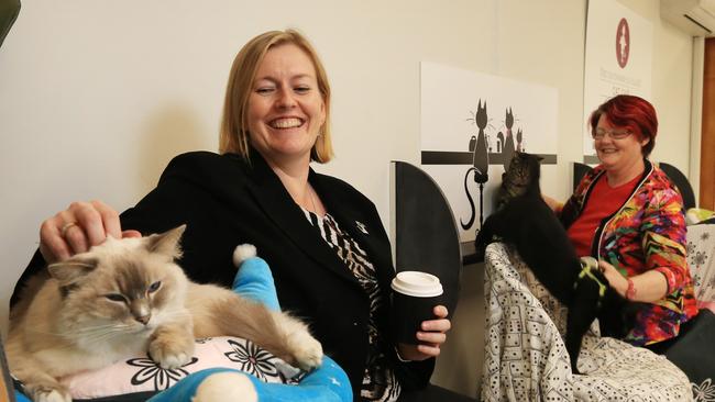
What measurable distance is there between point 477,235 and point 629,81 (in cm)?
205

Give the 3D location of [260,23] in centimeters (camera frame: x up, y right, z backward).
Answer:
(47, -26, -123)

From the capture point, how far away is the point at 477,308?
2162 millimetres

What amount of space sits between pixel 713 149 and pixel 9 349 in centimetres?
517

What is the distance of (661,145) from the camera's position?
368cm

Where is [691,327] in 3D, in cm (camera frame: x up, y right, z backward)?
(-44, 115, -161)

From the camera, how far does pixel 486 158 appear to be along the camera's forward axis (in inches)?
80.5

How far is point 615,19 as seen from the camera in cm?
285

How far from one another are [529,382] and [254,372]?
3.46 feet

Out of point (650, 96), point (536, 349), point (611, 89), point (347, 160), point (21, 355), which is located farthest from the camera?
point (650, 96)

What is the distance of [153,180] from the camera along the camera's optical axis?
1063 mm

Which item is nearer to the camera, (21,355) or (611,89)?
(21,355)

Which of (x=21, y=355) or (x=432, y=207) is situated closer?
(x=21, y=355)

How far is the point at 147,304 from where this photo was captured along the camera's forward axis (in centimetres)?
49

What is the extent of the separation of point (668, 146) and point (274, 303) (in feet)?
13.6

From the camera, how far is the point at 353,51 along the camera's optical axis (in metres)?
1.48

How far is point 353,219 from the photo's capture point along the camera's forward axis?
1089 millimetres

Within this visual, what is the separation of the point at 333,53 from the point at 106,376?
117 centimetres

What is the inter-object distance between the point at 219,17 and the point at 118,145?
1.32 ft

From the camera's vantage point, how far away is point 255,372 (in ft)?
1.54

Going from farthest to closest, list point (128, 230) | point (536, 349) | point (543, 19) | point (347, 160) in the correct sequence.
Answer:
1. point (543, 19)
2. point (347, 160)
3. point (536, 349)
4. point (128, 230)

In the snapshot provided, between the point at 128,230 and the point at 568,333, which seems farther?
the point at 568,333

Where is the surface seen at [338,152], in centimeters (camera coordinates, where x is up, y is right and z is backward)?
(15, -6, -148)
